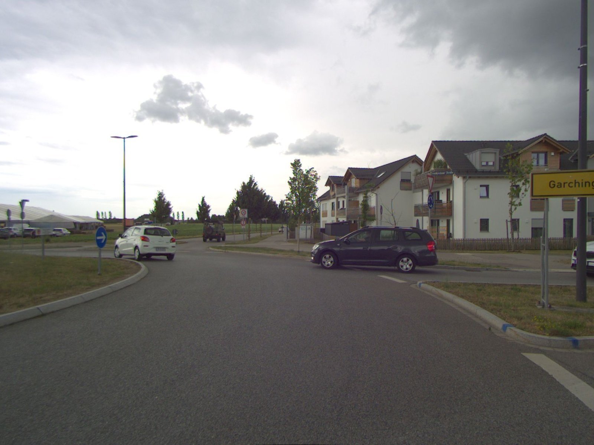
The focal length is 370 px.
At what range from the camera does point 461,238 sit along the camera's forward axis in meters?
28.3

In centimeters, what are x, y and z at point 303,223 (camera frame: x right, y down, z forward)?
(72, 12, 4012)

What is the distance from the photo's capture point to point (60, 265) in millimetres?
10799

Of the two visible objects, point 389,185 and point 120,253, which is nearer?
point 120,253

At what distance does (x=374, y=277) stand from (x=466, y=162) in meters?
27.0

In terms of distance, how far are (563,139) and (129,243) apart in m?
41.3

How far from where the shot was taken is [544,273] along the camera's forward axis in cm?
1169

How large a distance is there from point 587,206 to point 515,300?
3350 cm

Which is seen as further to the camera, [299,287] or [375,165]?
[375,165]

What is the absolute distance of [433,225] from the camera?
34.4 metres

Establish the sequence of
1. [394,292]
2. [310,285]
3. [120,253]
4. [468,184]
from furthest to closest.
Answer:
[468,184], [120,253], [310,285], [394,292]

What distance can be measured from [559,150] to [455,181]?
9.31 m

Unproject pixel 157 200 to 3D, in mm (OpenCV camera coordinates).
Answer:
(-17543, -2671, 46167)

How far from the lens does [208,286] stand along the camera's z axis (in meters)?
8.58

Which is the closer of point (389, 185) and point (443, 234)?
point (443, 234)

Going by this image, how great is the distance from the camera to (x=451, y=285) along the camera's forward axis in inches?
337

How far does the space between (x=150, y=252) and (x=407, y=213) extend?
36161 mm

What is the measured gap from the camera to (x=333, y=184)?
190 ft

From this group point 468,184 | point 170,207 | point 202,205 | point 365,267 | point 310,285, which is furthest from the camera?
point 202,205

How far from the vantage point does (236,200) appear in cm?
3921

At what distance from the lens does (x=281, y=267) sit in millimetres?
12764

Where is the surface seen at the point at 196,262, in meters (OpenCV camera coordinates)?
(-3.92, 1.50, 14.31)

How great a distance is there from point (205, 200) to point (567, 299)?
56491mm
